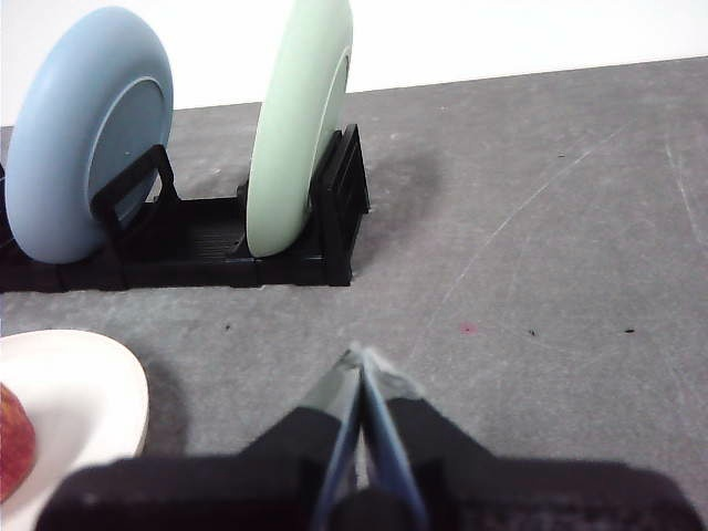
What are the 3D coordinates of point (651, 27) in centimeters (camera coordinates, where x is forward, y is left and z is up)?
(64.0, -37.0, 30.4)

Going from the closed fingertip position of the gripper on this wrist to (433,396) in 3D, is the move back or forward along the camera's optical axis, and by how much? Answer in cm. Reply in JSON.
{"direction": "forward", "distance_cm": 13.4}

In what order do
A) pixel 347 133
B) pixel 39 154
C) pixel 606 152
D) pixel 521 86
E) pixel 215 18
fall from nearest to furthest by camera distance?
pixel 39 154 < pixel 347 133 < pixel 606 152 < pixel 521 86 < pixel 215 18

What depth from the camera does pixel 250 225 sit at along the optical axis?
299 mm

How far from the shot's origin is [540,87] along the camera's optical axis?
25.13 inches

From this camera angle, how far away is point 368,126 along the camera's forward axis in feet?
2.020

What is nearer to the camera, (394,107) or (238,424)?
(238,424)

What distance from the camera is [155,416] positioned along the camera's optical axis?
0.285 meters

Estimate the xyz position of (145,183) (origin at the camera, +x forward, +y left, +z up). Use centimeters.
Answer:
(43.1, 18.7, 7.0)

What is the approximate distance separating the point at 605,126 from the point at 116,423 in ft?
1.654

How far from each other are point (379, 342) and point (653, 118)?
0.402 metres

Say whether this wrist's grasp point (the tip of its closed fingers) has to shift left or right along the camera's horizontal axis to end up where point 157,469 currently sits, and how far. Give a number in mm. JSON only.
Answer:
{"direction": "left", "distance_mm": 22}

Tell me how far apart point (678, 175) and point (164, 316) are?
42.1 cm

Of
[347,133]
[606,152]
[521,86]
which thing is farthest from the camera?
[521,86]

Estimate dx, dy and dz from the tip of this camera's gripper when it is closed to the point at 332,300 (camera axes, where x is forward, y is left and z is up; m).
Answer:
(0.213, 0.021, 0.000)

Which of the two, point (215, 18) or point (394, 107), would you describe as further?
point (215, 18)

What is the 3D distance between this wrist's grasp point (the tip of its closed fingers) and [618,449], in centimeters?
16.1

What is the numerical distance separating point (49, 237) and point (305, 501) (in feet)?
1.137

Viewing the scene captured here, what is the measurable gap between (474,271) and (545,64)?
0.471 m

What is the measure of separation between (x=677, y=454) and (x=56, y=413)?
0.325 m

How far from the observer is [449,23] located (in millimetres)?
678

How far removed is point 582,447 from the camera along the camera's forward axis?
0.232m

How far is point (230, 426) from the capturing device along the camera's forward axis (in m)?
0.271

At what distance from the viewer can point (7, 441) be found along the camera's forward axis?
0.231m

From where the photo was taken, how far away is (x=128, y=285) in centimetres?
39.2

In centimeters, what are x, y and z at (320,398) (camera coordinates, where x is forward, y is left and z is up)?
(9.8, 0.8, -2.7)
